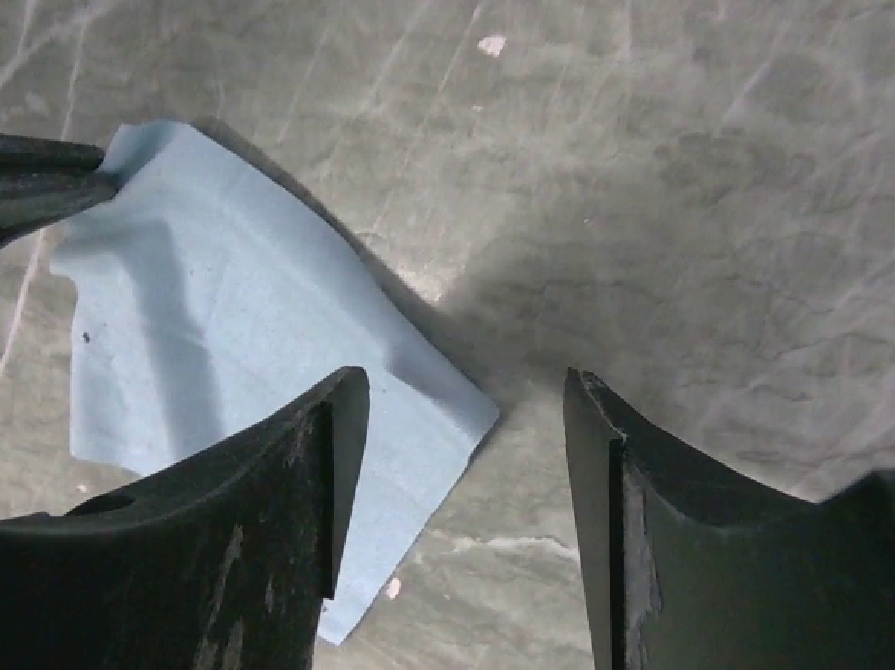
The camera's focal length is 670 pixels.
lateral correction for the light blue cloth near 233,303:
Left.
